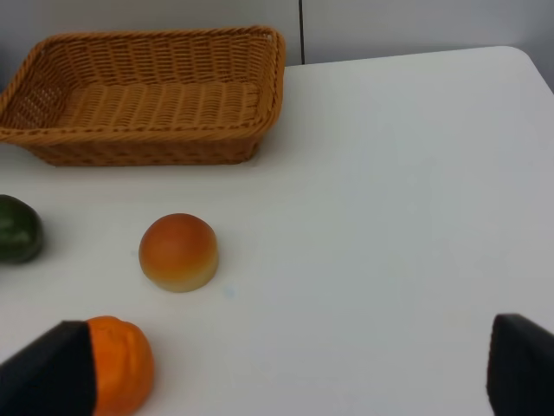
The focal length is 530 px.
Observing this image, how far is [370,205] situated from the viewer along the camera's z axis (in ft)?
1.64

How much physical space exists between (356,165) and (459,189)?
10.1 cm

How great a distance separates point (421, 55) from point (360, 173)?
225 mm

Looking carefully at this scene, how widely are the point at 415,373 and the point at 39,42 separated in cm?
54.3

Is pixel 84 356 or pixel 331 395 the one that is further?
pixel 331 395

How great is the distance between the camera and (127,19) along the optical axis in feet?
2.13

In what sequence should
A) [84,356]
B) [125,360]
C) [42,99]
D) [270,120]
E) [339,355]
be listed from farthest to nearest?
[42,99] > [270,120] > [339,355] > [125,360] > [84,356]

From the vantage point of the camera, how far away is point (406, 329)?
0.41 metres

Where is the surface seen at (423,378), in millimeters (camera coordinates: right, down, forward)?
(105, 122, 385)

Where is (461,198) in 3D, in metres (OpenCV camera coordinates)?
(0.171, -0.010, 0.497)

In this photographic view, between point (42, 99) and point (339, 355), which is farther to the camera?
point (42, 99)

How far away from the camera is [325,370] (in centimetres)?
39.4

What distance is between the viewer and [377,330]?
413 millimetres

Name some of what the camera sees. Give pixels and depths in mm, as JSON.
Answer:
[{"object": "peach", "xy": [178, 250], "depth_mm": 419}, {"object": "orange", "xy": [120, 364], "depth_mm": 345}]

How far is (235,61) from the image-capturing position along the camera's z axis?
636 millimetres

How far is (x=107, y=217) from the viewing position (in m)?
0.51

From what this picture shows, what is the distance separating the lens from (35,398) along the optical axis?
8.4cm

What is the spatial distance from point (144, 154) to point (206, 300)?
0.18 metres
